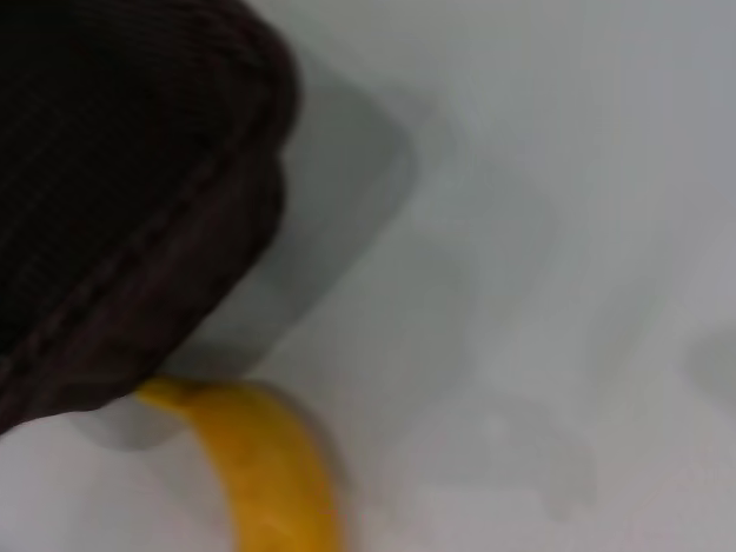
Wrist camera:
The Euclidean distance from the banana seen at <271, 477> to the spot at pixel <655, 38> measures 245 mm.
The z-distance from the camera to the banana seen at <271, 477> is 268 mm.
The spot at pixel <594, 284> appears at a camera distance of 287 mm.
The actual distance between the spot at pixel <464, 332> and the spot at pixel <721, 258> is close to 104 mm.
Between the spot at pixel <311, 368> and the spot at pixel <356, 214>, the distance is 71 mm.
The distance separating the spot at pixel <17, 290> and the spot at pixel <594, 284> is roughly 257 mm.
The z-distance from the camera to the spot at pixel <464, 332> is 293 mm.
